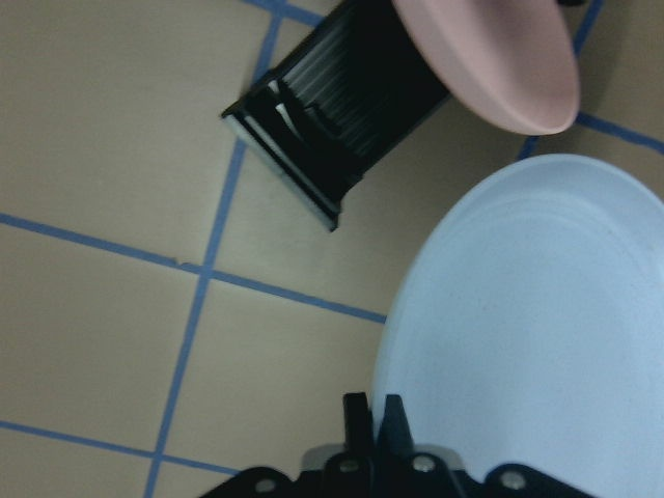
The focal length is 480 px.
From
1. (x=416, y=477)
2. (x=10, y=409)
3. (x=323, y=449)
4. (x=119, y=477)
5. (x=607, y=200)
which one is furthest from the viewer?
(x=119, y=477)

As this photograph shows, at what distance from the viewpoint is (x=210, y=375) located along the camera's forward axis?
0.505 metres

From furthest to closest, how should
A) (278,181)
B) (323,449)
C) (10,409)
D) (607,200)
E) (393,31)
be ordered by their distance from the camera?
1. (10,409)
2. (278,181)
3. (393,31)
4. (607,200)
5. (323,449)

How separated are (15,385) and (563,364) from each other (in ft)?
1.711

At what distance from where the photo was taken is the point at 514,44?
34.7 centimetres

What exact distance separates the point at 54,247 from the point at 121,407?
0.188 meters

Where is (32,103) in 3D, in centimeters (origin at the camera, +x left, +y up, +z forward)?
(24.7, 12.1, 39.2)

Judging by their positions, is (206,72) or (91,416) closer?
(206,72)

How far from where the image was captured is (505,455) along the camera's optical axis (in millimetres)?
225

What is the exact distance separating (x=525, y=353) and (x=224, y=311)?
32.1 centimetres

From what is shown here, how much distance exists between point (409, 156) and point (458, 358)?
250 mm

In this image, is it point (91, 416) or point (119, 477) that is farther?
point (119, 477)

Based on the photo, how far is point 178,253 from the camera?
1.477ft

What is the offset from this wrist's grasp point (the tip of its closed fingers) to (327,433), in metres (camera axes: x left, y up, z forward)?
(0.021, -0.149, 0.385)

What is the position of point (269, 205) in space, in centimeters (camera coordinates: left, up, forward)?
(5.9, 4.1, 43.6)

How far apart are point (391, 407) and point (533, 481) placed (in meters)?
0.050

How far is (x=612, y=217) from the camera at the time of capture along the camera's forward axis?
0.715ft

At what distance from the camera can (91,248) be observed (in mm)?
443

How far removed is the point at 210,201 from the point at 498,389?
0.302 meters

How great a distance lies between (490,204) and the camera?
200mm

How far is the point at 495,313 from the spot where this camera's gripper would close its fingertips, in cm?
8.7

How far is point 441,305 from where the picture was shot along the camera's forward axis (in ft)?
0.668

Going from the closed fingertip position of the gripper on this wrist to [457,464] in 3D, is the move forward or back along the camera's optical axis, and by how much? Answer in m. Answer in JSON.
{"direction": "back", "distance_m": 0.026}

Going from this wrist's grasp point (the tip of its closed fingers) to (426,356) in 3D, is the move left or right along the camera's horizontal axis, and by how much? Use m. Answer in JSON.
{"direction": "right", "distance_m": 0.027}

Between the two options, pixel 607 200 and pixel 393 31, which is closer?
pixel 607 200

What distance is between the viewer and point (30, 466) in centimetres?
54.0

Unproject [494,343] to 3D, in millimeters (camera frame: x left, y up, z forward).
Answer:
(-72, -42, 218)
